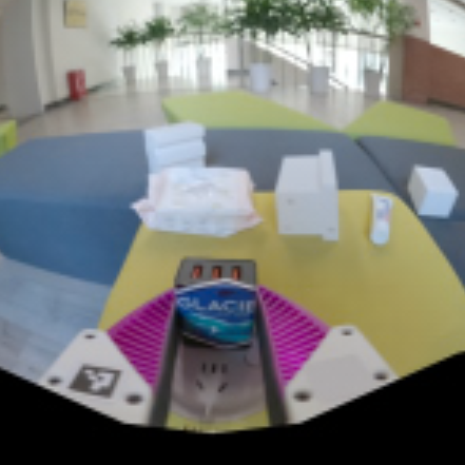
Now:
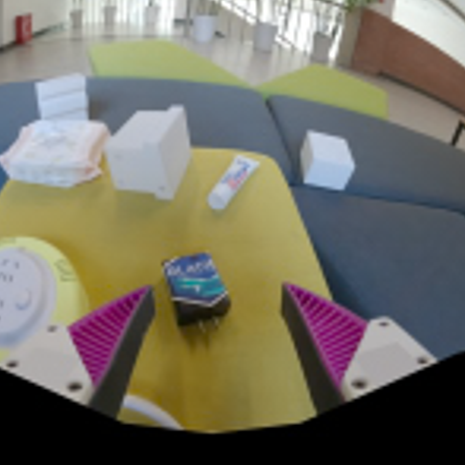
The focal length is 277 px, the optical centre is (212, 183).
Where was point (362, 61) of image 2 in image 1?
[411, 91]
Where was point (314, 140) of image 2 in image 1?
[422, 174]
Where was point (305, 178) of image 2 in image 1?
[419, 210]
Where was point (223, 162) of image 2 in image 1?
[364, 202]
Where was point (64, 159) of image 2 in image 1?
[223, 207]
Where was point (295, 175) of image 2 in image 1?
[409, 209]
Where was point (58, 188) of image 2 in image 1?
[213, 237]
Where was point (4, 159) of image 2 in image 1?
[144, 207]
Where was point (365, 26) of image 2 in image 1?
[409, 55]
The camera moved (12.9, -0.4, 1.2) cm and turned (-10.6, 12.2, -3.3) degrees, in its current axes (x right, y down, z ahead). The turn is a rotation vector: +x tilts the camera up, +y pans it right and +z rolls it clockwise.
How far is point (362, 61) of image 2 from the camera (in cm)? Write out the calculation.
Same point in image 1: (411, 91)
Lens distortion: too large to triangulate
Estimated depth ≈ 370.2 cm
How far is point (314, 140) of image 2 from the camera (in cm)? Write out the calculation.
Same point in image 1: (422, 174)
Lens distortion: too large to triangulate
Estimated depth ≈ 47.7 cm
